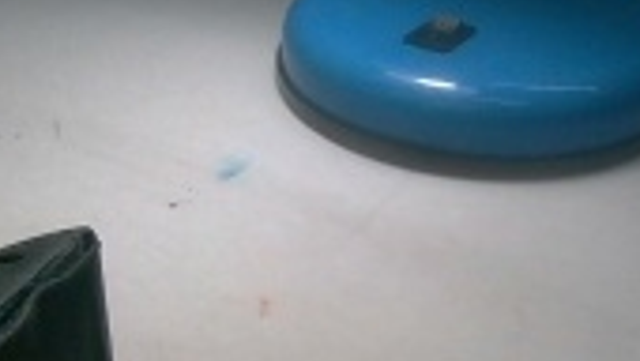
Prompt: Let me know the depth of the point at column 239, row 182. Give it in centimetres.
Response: Approx. 23.9 cm

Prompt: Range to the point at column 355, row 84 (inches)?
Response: Approx. 9.7 in

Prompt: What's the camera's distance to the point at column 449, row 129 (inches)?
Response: Approx. 9.2 in

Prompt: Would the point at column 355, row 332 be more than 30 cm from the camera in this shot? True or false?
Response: False

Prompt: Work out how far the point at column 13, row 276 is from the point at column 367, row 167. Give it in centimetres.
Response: Approx. 16.9 cm

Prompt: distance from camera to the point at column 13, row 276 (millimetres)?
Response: Approx. 82 mm

